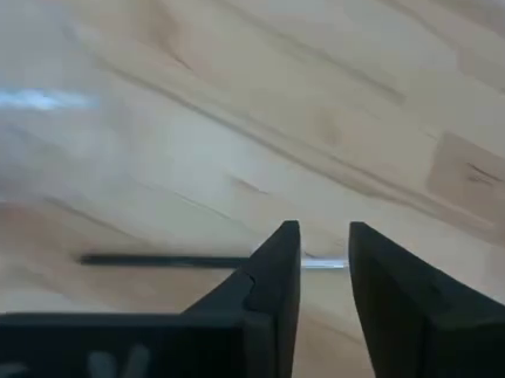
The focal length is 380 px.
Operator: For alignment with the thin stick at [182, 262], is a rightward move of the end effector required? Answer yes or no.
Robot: no
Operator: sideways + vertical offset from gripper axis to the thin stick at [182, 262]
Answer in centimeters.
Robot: left: 6.6 cm, down: 5.9 cm
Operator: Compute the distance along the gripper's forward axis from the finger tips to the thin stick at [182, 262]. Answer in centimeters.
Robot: 7.2 cm
